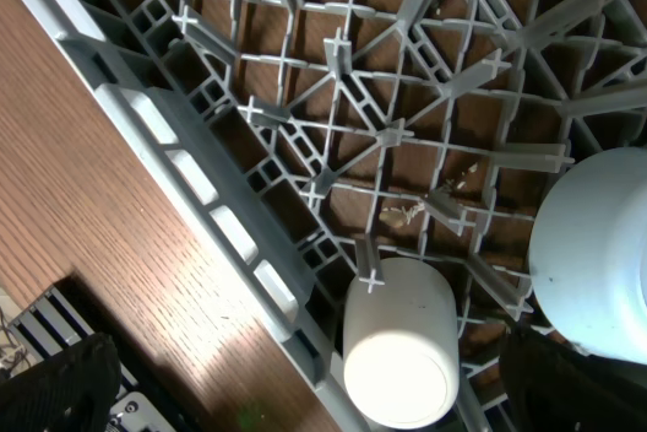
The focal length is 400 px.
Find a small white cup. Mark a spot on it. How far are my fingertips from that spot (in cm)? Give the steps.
Where the fingertips would meet: pixel (299, 353), depth ≈ 9.5 cm
Small white cup: pixel (400, 319), depth ≈ 20.7 cm
Ahead = object depth − fingertip depth = 20.7 − 9.5 = 11.2 cm
Right of the fingertips ≈ 5.1 cm
Down from the fingertips ≈ 2.2 cm
Total distance = √(ahead² + right² + down²) = √(11.2² + 5.1² + 2.2²) = 12.5 cm
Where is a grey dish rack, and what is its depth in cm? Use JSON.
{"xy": [155, 57], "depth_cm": 27.1}
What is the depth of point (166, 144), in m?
0.221
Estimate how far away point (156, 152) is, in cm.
20.2
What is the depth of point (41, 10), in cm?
19.4
